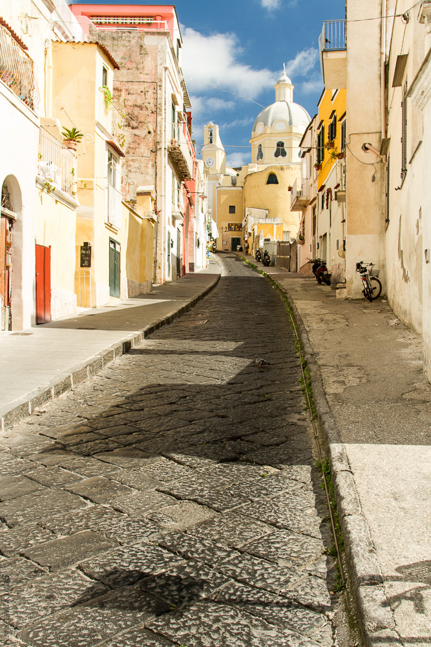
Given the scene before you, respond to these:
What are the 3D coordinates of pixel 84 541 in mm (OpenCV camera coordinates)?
(-686, 1143, 2977)

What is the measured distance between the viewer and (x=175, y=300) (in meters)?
17.0

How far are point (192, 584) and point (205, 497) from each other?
94 centimetres

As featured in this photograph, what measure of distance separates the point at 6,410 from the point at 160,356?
12.0 feet

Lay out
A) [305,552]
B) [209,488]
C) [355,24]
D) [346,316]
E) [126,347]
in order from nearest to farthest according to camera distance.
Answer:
[305,552]
[209,488]
[126,347]
[346,316]
[355,24]

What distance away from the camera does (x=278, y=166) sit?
68.8 metres

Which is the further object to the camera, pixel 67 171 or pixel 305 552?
pixel 67 171

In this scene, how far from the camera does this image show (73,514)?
3279 mm

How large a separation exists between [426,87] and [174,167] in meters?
22.9

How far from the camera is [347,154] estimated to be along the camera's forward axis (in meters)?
14.7

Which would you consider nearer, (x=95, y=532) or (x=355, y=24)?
(x=95, y=532)

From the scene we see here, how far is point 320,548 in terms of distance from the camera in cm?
294

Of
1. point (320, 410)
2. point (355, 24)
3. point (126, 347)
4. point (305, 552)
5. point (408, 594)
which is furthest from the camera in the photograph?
point (355, 24)

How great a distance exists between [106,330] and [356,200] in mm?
7839

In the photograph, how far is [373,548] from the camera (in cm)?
265

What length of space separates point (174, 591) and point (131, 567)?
0.29 meters

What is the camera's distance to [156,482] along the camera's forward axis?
12.3 feet

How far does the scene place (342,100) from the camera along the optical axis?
71.7 feet

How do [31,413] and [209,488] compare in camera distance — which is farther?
[31,413]

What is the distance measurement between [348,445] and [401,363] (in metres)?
3.08

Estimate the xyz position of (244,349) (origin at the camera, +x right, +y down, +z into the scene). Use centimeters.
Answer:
(46, 40, 892)

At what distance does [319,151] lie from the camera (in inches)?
1073

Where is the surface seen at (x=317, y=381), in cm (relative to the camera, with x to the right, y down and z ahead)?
(111, 63, 617)
